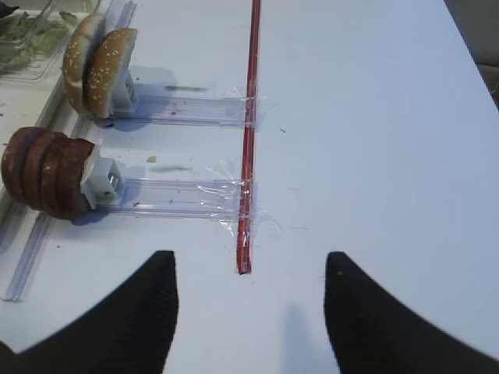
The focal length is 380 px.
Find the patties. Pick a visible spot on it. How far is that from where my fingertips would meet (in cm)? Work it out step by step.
Where the fingertips would meet: pixel (250, 253), depth ~ 12.2 cm
Patties: pixel (45, 171), depth ~ 27.8 cm
Ahead = object depth - fingertip depth = 27.8 - 12.2 = 15.6 cm
Right of the fingertips ~ -14.9 cm
Down from the fingertips ~ -2.8 cm
Straight-line distance = sqrt(ahead**2 + right**2 + down**2) = sqrt(15.6**2 + (-14.9)**2 + (-2.8)**2) = 21.8 cm
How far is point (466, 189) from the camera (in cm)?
35.3
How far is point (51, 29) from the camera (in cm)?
44.9
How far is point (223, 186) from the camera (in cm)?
34.5
